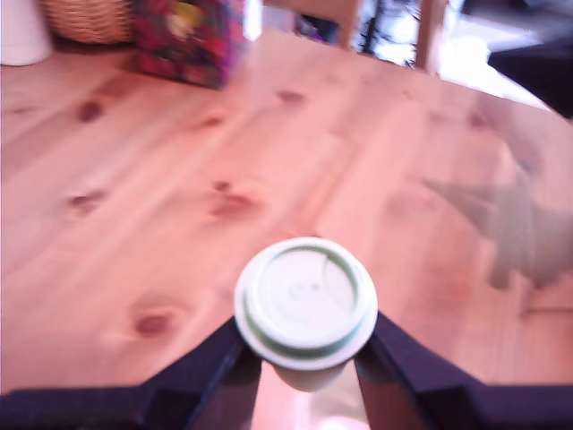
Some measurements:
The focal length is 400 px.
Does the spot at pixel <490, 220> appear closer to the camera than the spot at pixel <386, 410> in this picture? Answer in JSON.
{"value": false}

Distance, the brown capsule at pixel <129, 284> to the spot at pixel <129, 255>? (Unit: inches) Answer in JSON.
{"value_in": null}

